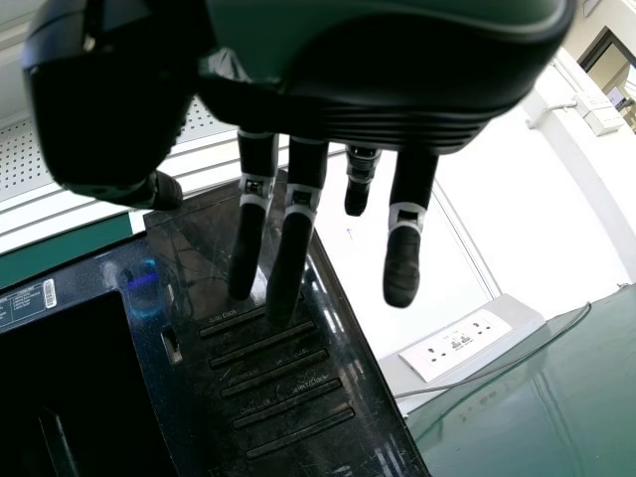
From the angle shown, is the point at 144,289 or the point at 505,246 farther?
the point at 505,246

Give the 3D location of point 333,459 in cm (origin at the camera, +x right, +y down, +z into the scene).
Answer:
(0.1, 12.8, 16.3)

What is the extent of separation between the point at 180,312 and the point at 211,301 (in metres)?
0.02

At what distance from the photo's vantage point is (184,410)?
0.635 ft

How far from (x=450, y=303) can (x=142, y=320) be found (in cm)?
60.1

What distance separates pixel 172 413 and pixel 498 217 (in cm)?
79.3

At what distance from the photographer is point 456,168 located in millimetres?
861

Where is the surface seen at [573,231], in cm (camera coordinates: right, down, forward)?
(61.9, 4.2, 80.7)

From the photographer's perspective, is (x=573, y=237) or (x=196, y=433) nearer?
(x=196, y=433)

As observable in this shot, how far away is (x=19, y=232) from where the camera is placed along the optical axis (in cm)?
64.0

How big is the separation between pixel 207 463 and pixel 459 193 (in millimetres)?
773

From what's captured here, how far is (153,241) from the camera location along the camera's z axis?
0.710 feet

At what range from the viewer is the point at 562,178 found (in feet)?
2.91

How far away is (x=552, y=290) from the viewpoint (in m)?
0.72

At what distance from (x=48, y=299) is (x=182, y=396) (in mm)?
130

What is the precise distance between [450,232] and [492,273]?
0.13 meters

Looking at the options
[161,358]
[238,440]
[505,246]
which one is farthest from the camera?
[505,246]

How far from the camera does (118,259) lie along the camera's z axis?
0.770 ft

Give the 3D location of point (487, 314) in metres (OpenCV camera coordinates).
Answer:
(0.300, 0.194, 0.651)

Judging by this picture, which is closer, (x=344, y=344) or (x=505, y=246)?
(x=344, y=344)

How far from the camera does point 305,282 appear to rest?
20.7cm

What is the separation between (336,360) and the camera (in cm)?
18.8

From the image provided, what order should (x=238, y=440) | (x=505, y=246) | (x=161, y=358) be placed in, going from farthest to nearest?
(x=505, y=246) → (x=161, y=358) → (x=238, y=440)
